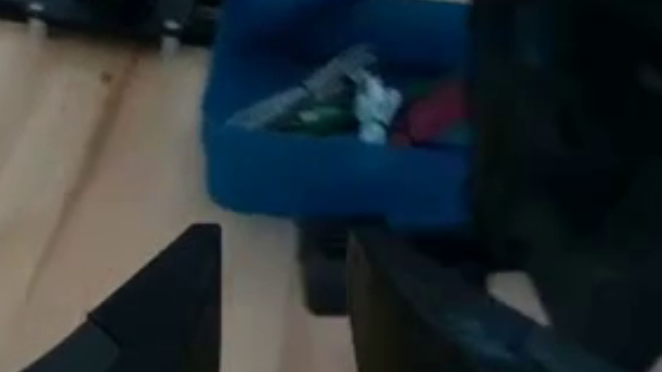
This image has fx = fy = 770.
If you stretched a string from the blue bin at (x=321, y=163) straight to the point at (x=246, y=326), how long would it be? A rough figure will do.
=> The distance is about 10cm.
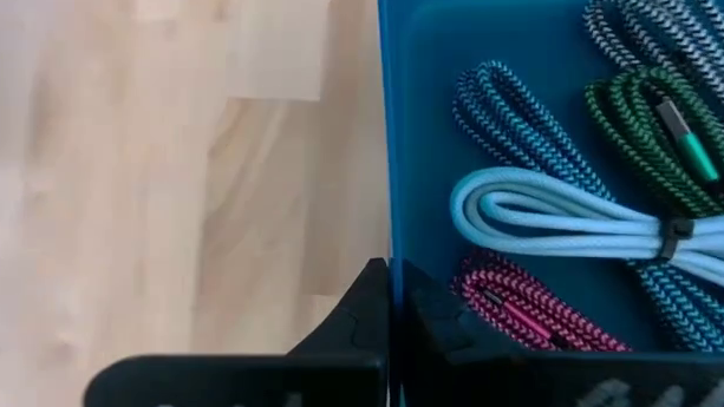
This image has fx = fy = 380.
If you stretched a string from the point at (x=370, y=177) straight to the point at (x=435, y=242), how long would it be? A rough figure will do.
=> The distance is about 4cm.
